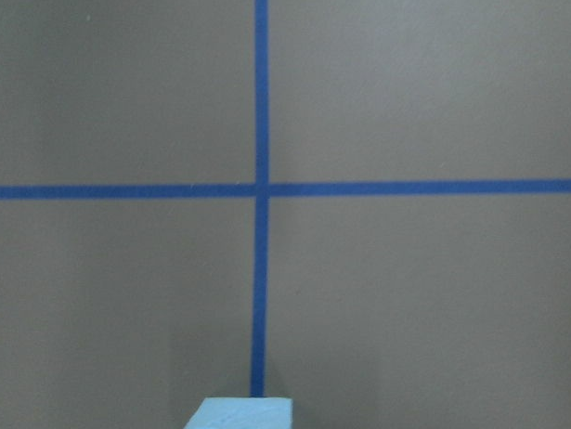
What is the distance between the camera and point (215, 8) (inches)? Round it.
Approximately 13 inches.
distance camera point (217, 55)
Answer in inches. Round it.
The depth is 13 inches.
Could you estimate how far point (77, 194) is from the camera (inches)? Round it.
I'd estimate 12 inches.
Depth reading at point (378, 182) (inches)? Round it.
I'd estimate 13 inches.
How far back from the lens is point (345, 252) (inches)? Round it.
Maybe 13 inches.
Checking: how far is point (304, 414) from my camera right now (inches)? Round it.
Maybe 13 inches.
